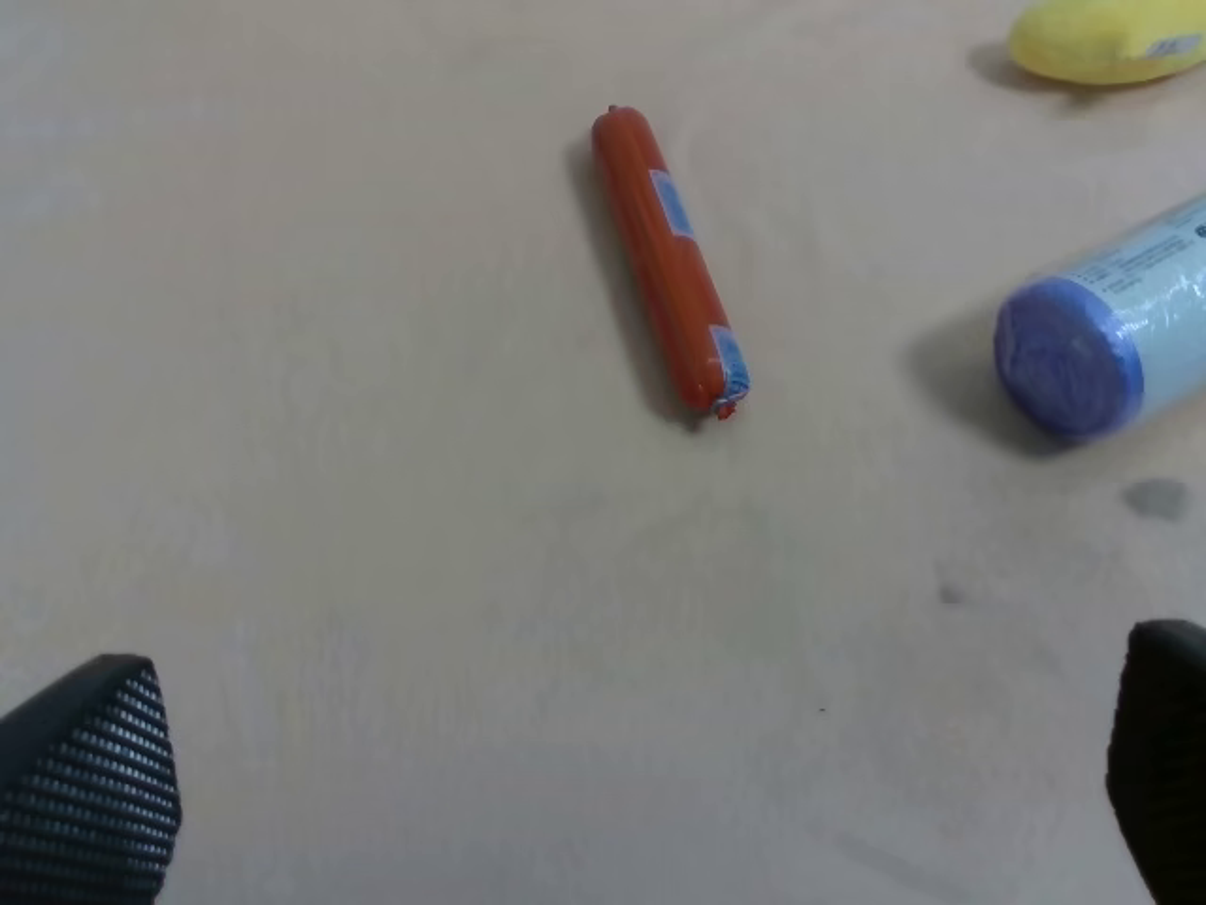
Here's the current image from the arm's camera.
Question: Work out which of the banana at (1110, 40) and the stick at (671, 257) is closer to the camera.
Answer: The stick.

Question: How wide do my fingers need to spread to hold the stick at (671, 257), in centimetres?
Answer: Approximately 2.8 cm.

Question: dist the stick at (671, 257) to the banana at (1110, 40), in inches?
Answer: Approximately 9.6 in.

